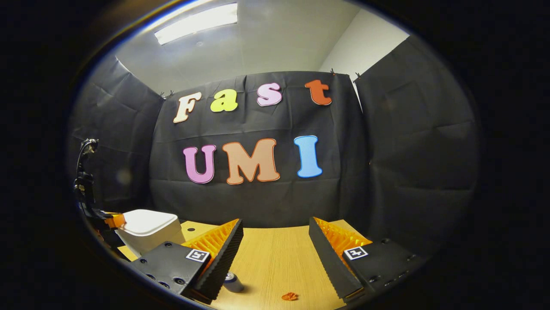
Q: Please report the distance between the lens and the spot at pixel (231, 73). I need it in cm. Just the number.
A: 183.4
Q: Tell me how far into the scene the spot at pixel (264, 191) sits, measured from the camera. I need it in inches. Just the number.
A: 34.3
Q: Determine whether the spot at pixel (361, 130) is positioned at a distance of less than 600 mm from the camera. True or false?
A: False.
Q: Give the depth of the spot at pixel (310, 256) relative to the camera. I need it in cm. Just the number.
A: 44.5
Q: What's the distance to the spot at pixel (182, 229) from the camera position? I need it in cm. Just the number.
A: 70.0
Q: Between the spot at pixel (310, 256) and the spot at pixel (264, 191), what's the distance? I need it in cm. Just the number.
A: 52.5
